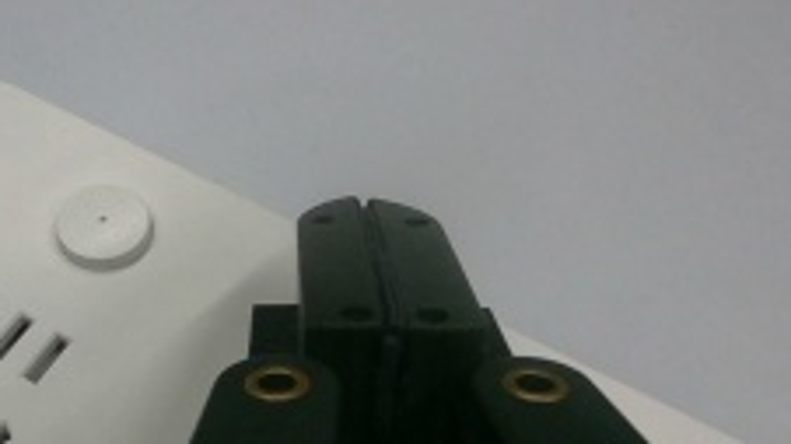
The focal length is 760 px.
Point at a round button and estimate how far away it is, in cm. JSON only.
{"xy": [103, 225], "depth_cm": 11.5}
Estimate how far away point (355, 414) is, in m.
0.084
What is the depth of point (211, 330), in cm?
11.0
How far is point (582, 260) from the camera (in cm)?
16.0
